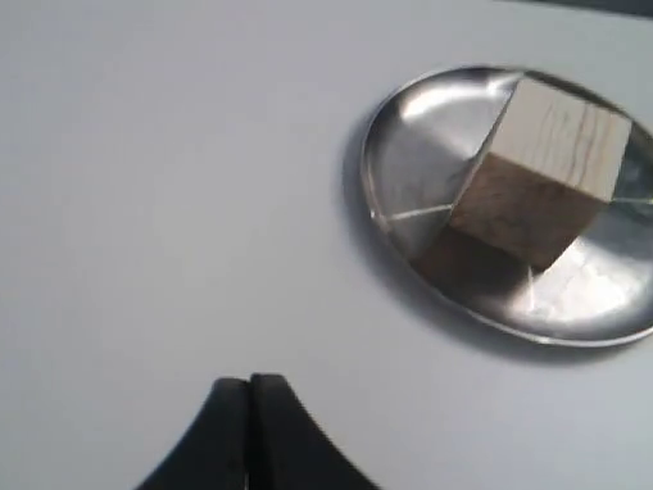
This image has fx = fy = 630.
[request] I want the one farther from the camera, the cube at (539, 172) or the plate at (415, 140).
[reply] plate
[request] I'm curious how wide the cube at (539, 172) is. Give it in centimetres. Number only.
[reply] 8.0
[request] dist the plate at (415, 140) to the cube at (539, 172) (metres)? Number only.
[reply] 0.124
